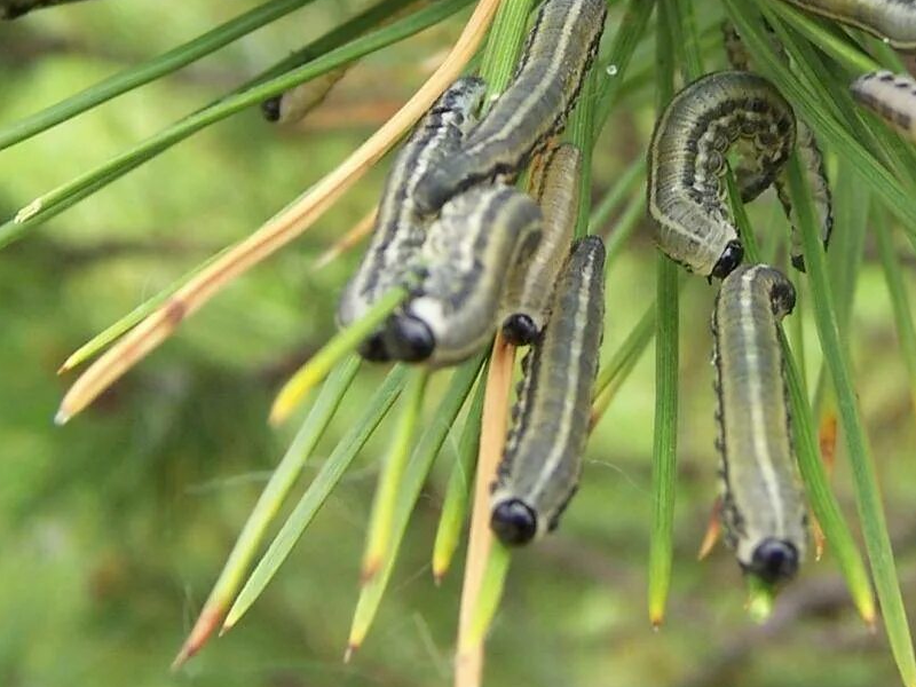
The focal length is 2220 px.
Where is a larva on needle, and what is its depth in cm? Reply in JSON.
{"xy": [756, 425], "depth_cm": 11.4}
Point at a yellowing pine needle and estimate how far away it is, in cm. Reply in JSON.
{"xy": [299, 206], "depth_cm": 12.1}
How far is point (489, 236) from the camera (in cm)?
10.7
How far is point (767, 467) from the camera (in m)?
0.112
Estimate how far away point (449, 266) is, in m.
0.106
